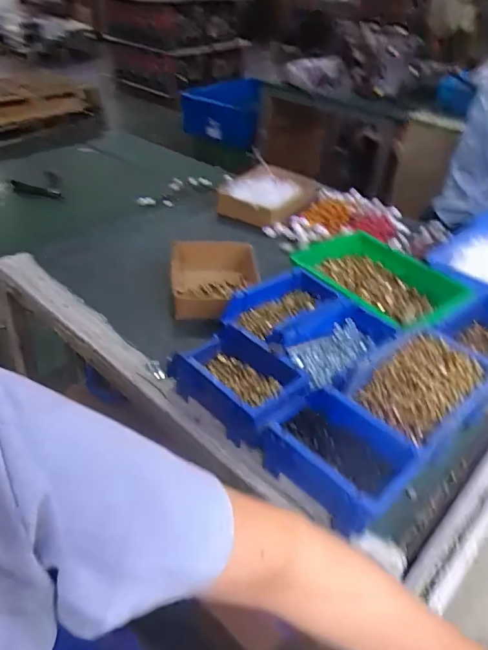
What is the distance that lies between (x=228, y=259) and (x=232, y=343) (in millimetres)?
266

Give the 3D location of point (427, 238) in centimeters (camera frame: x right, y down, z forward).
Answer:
(38.7, -18.3, 101.9)

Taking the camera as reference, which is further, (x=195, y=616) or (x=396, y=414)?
(x=195, y=616)

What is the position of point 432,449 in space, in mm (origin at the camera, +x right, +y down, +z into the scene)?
(202, 133, 516)

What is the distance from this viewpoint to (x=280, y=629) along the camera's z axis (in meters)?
0.760

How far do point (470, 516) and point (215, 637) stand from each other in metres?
0.462

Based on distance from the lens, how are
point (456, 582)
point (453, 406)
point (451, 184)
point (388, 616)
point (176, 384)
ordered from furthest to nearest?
point (451, 184), point (176, 384), point (453, 406), point (456, 582), point (388, 616)

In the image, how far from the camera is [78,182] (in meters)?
1.472

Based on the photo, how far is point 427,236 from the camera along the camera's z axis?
40.07 inches

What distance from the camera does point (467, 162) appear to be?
1259 mm

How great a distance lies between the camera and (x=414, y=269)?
2.650 ft

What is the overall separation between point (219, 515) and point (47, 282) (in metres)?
0.625

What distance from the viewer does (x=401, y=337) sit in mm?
652

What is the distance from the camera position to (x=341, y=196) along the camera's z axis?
1102mm

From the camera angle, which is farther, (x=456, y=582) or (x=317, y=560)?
(x=456, y=582)

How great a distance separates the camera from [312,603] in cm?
33.9

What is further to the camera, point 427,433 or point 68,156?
point 68,156

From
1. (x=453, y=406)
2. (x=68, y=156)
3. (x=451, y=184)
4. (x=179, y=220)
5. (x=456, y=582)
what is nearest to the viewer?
(x=456, y=582)

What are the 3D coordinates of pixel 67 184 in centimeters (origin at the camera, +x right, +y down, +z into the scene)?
(-53.4, -42.5, 146.2)

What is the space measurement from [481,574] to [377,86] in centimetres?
210.8

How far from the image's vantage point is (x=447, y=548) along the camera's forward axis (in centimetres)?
50.9

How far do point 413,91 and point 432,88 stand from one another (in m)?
0.081

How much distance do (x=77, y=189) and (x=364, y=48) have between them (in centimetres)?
129.0
